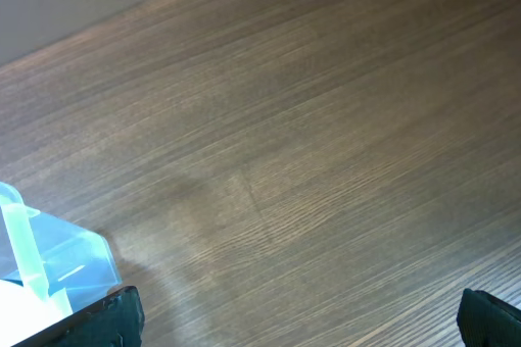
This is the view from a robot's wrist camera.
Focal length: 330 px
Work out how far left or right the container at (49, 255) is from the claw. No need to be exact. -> 21 centimeters left, roughly.
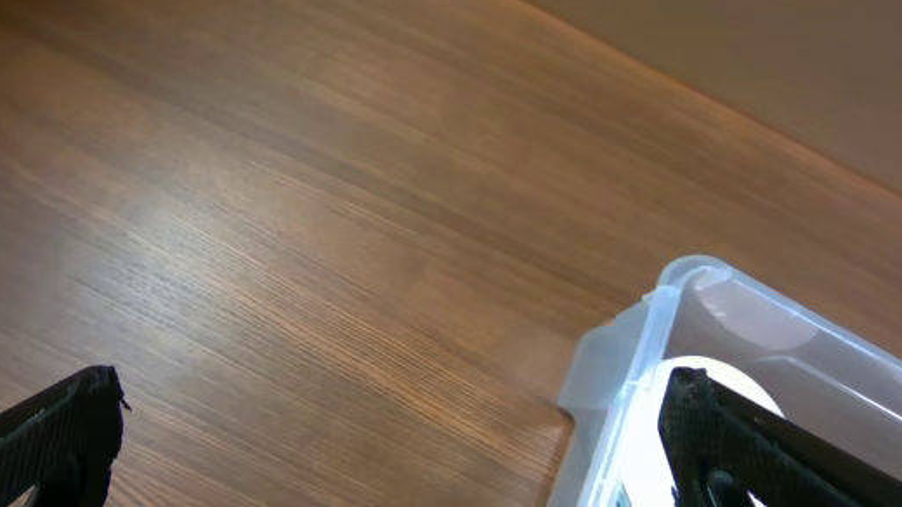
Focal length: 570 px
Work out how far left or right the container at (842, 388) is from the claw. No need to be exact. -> 27 centimeters right, roughly.
